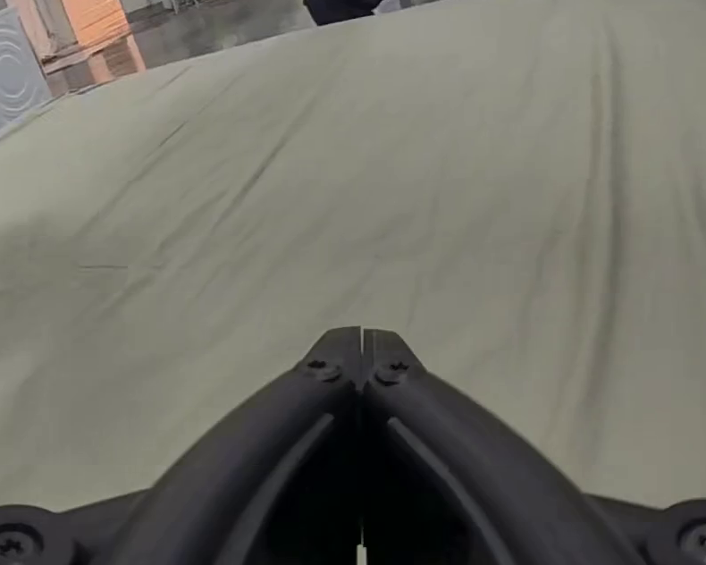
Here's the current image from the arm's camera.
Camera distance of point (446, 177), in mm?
424

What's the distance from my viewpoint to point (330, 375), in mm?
97

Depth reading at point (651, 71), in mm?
449

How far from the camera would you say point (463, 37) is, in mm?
695

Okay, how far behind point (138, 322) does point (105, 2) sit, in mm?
5635

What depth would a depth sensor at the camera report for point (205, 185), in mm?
539

